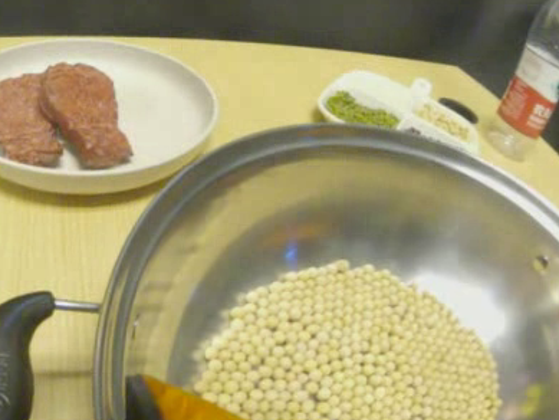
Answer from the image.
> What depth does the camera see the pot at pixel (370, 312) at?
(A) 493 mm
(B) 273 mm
B
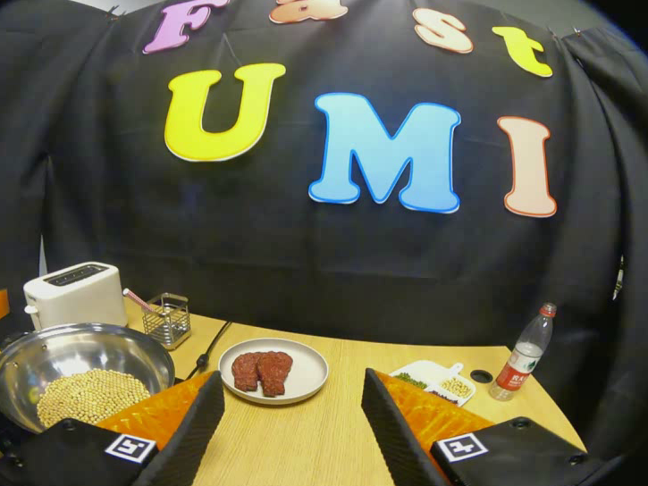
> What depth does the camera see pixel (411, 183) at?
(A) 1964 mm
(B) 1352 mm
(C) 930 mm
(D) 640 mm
D
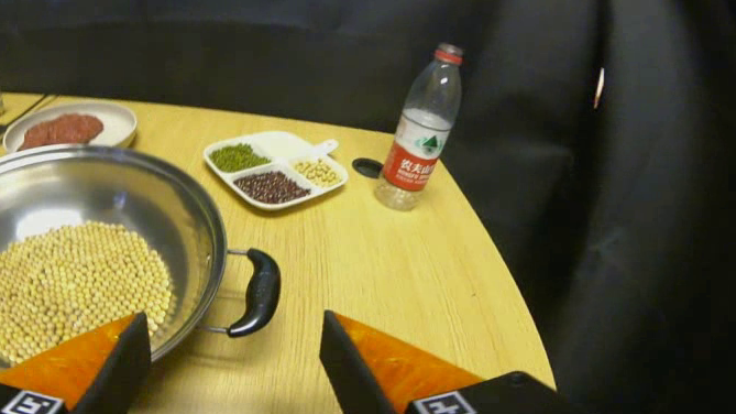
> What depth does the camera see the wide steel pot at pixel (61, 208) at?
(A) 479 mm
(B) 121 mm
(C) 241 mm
C
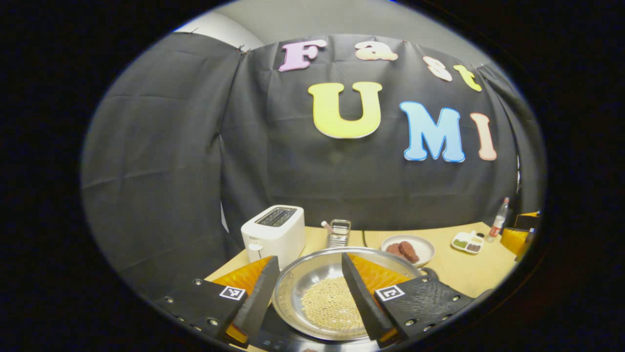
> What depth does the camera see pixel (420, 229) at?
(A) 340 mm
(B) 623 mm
B
